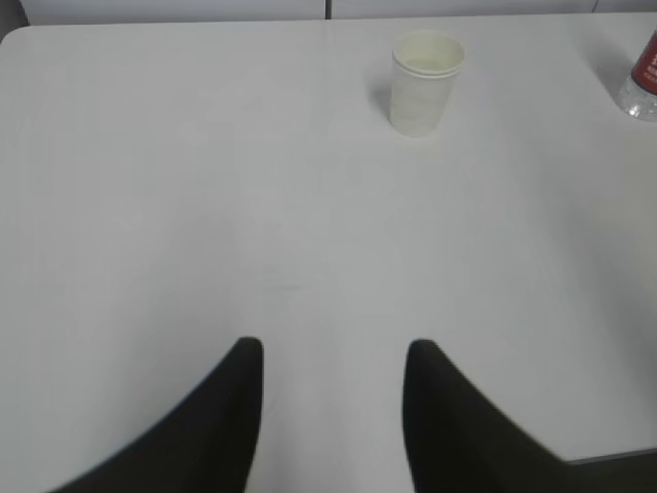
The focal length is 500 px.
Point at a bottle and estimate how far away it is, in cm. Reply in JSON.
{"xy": [638, 95], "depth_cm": 55.7}
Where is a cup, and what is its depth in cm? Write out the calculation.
Position in the image: (427, 57)
Opposite edges: (398, 130), (437, 32)
Span in pixels = √((437 - 398)² + (130 - 32)²) = 105 px
True span ≈ 10.3 cm
Depth = focal length · true span / span in pixels = 500 · 10.3 / 105 = 49.0 cm
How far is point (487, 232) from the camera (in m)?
0.456
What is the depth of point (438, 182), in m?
0.494
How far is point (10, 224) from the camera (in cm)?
43.4
